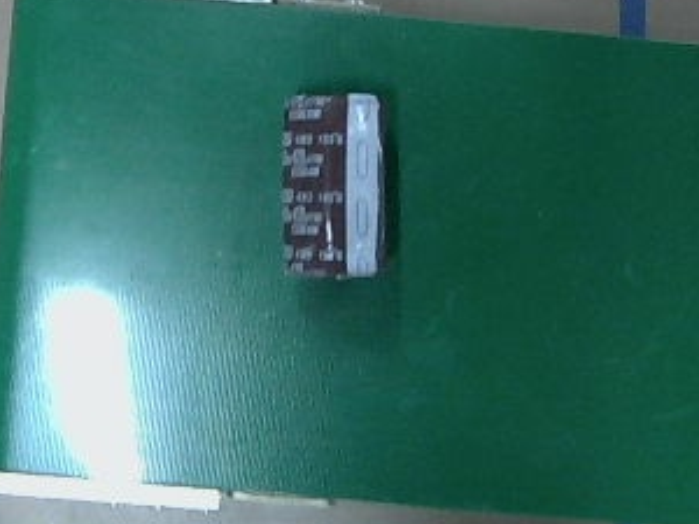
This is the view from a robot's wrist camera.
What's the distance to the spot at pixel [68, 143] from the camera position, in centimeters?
The depth is 32.6 cm.

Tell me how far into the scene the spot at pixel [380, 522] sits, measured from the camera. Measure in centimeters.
I'd estimate 40.9 cm.

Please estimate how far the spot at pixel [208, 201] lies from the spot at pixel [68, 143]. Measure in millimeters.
roughly 46 mm

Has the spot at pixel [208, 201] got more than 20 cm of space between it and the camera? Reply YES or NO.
YES

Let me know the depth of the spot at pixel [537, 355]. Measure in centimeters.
I'd say 33.6 cm.

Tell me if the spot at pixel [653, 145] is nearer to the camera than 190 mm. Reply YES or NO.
NO

